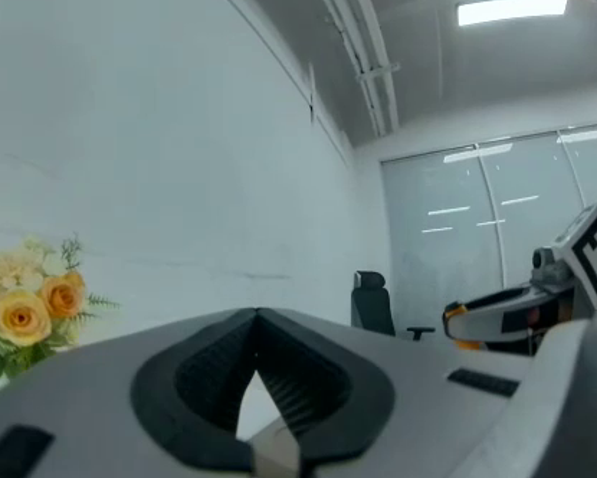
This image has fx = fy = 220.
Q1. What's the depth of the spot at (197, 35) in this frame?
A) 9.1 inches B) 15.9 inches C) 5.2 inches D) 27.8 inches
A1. B)

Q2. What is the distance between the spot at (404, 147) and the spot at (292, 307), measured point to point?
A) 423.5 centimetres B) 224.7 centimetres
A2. B)

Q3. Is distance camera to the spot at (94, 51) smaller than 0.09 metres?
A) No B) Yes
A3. A)

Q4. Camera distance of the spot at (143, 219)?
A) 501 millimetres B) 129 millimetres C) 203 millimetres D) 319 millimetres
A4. D)

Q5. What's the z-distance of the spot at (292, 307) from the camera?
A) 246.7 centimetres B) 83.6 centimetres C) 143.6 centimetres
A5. B)

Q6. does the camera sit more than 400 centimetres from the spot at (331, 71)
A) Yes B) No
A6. B)

